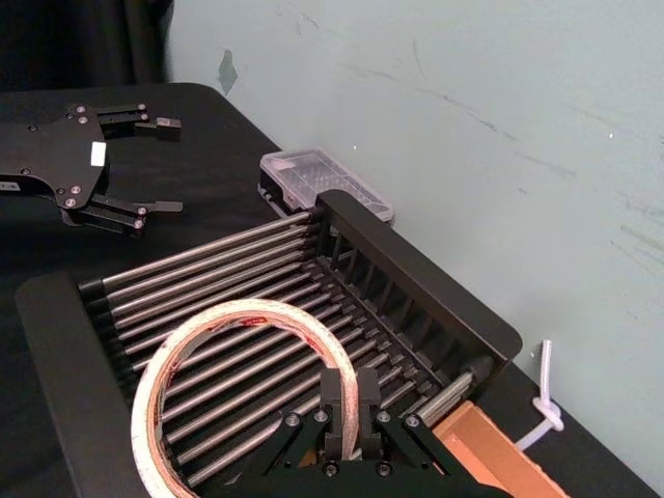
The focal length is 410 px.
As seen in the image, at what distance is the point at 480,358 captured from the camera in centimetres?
27.4

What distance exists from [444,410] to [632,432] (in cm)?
17.7

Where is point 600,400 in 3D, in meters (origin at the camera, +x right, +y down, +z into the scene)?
(0.216, 0.119, 0.330)

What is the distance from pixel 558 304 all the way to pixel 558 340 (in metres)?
0.034

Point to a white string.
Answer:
(549, 412)

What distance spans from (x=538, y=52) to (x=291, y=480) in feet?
1.040

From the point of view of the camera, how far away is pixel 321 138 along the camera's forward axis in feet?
1.764

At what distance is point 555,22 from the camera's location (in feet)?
0.909

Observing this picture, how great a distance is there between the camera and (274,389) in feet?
1.038

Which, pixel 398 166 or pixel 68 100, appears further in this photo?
pixel 68 100

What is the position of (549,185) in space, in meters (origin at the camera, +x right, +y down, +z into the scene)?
(0.166, -0.054, 0.313)

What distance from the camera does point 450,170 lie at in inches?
15.08

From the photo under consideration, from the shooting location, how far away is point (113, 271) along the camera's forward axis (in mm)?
387

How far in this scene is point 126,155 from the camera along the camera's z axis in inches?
21.33

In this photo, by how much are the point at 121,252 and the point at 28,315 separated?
0.579ft

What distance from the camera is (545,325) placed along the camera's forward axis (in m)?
0.350

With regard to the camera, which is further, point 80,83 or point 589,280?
point 80,83

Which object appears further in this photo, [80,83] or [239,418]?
[80,83]
